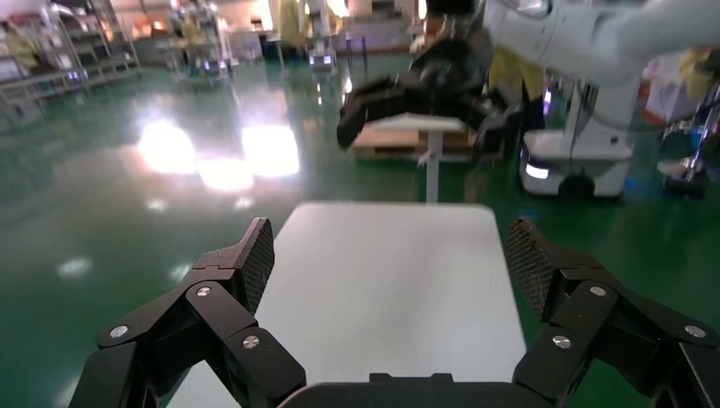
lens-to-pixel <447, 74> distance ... 333 mm
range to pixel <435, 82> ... 335 mm
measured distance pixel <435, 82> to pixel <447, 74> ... 12 mm
